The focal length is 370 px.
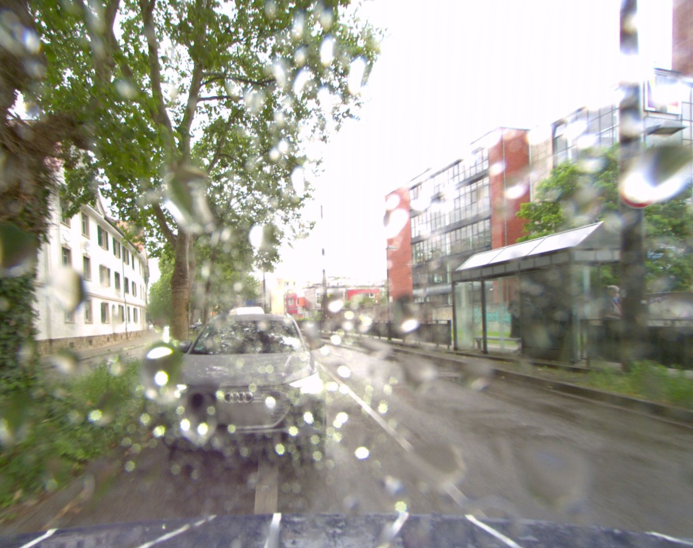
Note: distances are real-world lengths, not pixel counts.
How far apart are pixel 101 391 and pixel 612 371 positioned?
10154 mm

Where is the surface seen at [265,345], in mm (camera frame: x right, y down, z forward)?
(-1309, 1116, 5694)

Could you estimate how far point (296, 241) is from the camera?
64.0 ft

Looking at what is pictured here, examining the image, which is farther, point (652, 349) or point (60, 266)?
point (60, 266)

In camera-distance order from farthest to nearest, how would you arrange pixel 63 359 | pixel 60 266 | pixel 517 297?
pixel 60 266 > pixel 63 359 > pixel 517 297

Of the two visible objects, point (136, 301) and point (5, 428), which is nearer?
point (5, 428)

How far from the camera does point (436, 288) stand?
4533cm

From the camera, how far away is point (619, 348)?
26.7ft

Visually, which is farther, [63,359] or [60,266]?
[60,266]

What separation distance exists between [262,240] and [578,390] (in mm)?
15135

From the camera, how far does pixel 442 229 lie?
1771 inches

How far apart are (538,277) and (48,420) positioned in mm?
10243

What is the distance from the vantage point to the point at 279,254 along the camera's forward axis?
868 inches

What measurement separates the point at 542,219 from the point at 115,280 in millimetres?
34168

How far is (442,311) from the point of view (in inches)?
1222

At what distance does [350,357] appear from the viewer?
49.0 feet

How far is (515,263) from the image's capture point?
10918 mm

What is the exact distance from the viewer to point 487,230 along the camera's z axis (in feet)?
128

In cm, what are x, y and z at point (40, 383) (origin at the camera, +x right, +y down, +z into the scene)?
(-338, 117, 347)

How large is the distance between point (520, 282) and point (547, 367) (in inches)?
85.4

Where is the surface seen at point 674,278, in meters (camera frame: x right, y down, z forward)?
(20.40, 0.67, 28.51)

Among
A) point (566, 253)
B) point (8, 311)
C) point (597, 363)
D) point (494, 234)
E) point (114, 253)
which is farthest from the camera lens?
point (494, 234)

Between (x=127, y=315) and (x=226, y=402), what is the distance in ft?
119
